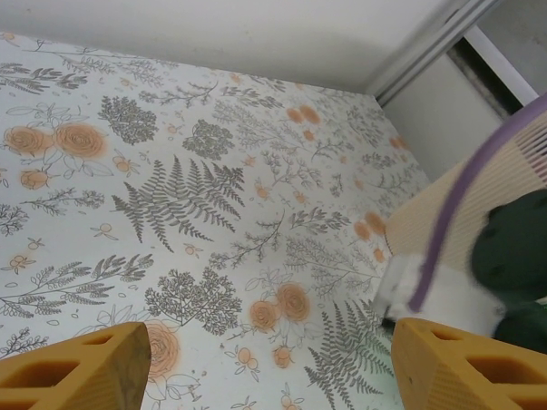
Operator: Camera distance of the spot at 180,137 (centimetres)? A rough figure will do. Say it as you would aloud.
Robot: thirty-nine centimetres
Operator: Give the depth of the spot at 238,285 relative to the camera. Measure in centimetres. A rough figure will do. Say it as you would aloud.
Robot: thirty-three centimetres
Operator: Estimate, in the real 3D scene, the distance from the spot at 330,390 to the spot at 61,39. Measure in centimetres. A rough figure will do. Say it as you would aloud.
Robot: forty-nine centimetres
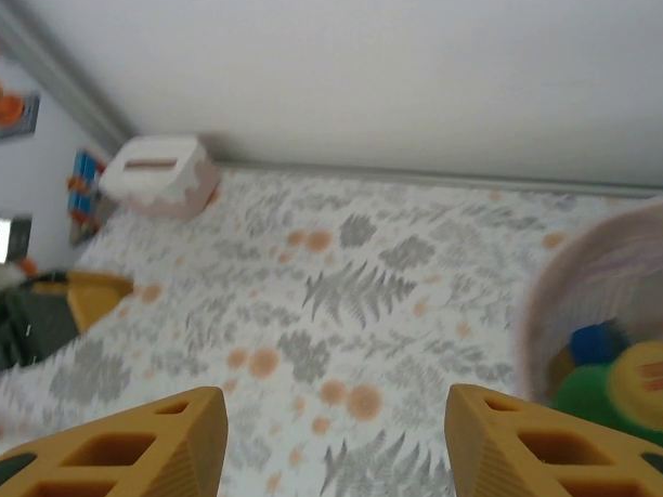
Operator: Camera distance of the spot at 92,265 (centimetres)? A rough figure will do. Say it as you would aloud.
Robot: seventy-nine centimetres
Operator: Give the depth of the spot at 176,115 relative to the camera. Measure in centimetres. A rough figure will do. Say it as you would aloud.
Robot: eighty-five centimetres
Operator: Estimate, in the real 3D scene, the distance from the spot at 274,227 to the spot at 553,285. Measure in centimetres. A rough figure will do. Say it as you would aloud.
Robot: fifty-three centimetres
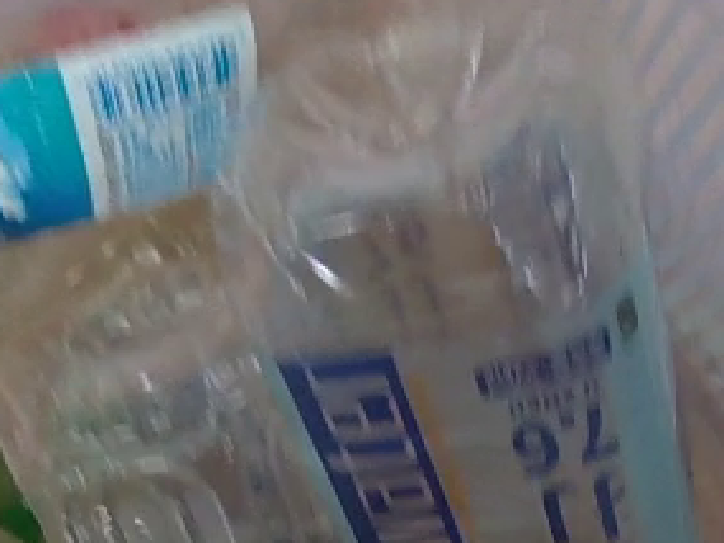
Operator: Camera distance of the spot at 377,308 (centimetres)? A rough figure will do. Say it as you would aloud.
Robot: twelve centimetres
Operator: Give the depth of the spot at 458,270 relative to the camera. Measure in centimetres. A rough figure will do. Say it as you would aloud.
Robot: twelve centimetres
Operator: Estimate, in the real 3D scene, the distance from the spot at 377,308 to the spot at 36,31. Measure in centimetres. A rough figure will do. Say it as you would aloud.
Robot: thirteen centimetres
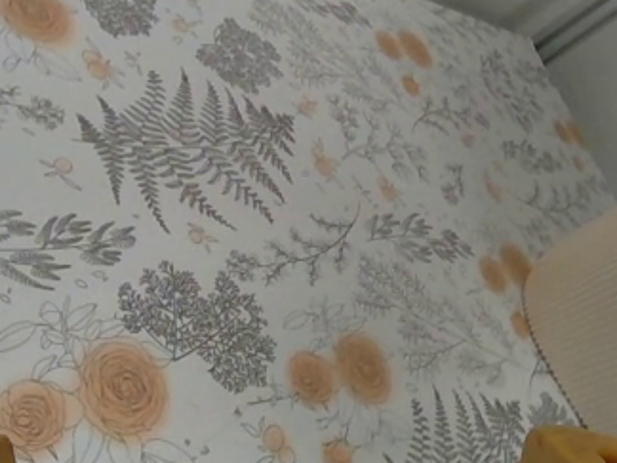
Operator: Camera distance of the spot at 452,84 (centimetres)? A rough figure will do. Say it as you would aloud.
Robot: sixty-five centimetres
Operator: Give the depth of the spot at 258,416 relative to the camera. Measure in centimetres. A rough figure will do. Say it as you would aloud.
Robot: thirty-five centimetres
Operator: Estimate, in the real 3D scene, the distance from the spot at 39,214 to the spot at 65,315. Measure in centimetres. A rough figure will do. Say it as you would aloud.
Robot: five centimetres
